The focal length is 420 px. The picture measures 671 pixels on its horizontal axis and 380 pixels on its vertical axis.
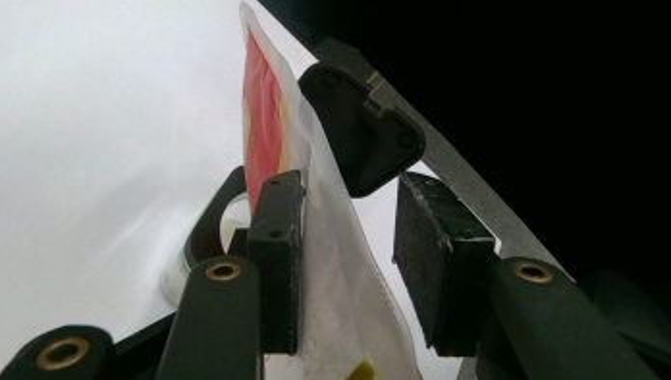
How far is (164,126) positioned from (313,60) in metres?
0.181

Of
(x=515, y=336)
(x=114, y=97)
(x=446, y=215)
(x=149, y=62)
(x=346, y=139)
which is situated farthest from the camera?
(x=149, y=62)

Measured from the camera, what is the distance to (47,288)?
9.05 inches

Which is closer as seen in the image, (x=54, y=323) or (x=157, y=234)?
(x=54, y=323)

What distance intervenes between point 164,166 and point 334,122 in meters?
0.151

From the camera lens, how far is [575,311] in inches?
2.61

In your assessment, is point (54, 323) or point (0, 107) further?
point (0, 107)

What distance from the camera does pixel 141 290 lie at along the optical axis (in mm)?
257

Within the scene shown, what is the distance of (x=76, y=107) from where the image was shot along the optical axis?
0.928 ft

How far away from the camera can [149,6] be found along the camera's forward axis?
35.1cm

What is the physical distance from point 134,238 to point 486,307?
24.7 cm

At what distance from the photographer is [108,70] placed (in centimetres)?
30.8

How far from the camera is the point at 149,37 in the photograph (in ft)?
1.109

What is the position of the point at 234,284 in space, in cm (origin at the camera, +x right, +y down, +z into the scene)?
(-1.7, 1.6, 7.0)

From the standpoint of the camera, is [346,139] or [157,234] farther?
[157,234]

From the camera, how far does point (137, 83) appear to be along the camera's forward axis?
1.036ft

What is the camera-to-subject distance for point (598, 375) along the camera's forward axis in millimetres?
54

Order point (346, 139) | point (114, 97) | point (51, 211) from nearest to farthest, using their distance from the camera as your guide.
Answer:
point (346, 139) → point (51, 211) → point (114, 97)

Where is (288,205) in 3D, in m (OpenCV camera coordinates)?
(-0.011, 0.003, 0.092)

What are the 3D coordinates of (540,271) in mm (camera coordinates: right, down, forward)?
(37, 15, 77)

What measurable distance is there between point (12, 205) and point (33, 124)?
5.9 centimetres

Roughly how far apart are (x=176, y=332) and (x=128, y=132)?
0.909ft

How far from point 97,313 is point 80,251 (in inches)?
1.57
